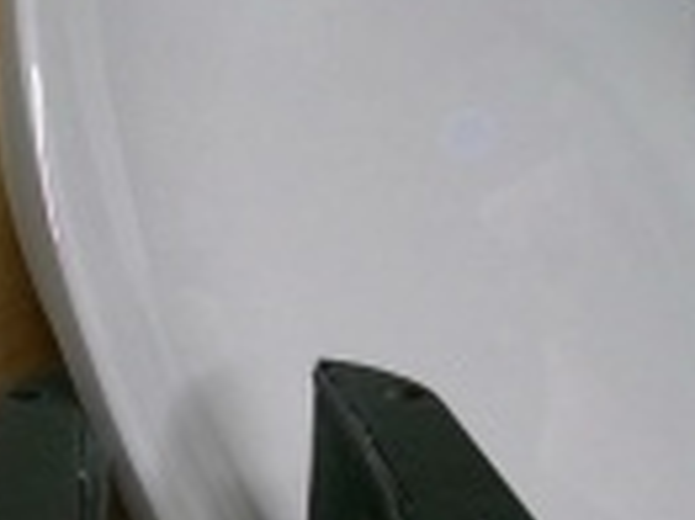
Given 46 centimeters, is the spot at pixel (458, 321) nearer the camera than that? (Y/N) Y
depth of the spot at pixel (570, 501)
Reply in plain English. It's 19.4 centimeters away.
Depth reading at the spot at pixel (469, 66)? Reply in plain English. Estimated at 20.9 centimeters.
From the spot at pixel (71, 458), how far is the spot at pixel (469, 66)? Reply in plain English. They're about 14.1 centimeters apart.
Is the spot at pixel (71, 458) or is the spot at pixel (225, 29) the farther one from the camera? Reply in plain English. The spot at pixel (225, 29) is farther.
